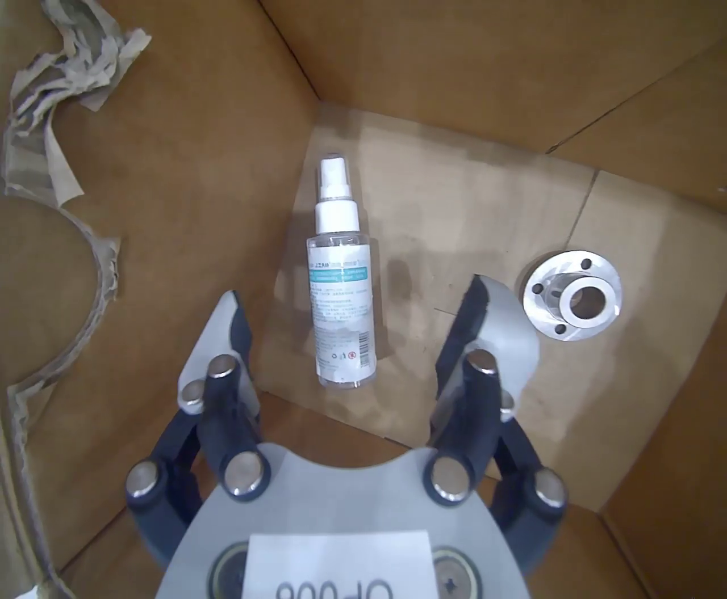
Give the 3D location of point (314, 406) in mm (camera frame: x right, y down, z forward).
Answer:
(-32, 92, 211)

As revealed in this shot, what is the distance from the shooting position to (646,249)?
0.488ft

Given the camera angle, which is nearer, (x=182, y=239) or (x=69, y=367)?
(x=69, y=367)

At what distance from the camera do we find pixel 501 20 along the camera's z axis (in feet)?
0.262

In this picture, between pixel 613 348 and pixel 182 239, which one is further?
pixel 613 348

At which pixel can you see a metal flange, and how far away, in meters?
[573, 296], 0.159 meters

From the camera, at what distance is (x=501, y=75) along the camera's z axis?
0.343ft

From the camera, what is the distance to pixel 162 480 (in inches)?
2.67

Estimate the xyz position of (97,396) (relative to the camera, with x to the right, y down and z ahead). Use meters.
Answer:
(-0.092, 0.039, 0.092)

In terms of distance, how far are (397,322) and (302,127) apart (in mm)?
138

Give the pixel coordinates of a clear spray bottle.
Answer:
(342,284)

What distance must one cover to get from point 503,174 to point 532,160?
0.059 feet

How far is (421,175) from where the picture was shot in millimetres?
167

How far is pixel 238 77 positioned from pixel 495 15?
9.6 centimetres

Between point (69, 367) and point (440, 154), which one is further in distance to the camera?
point (440, 154)

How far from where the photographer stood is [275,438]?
7.36 inches

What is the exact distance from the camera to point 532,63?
0.093 metres

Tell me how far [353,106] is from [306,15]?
0.068 m

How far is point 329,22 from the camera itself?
103mm
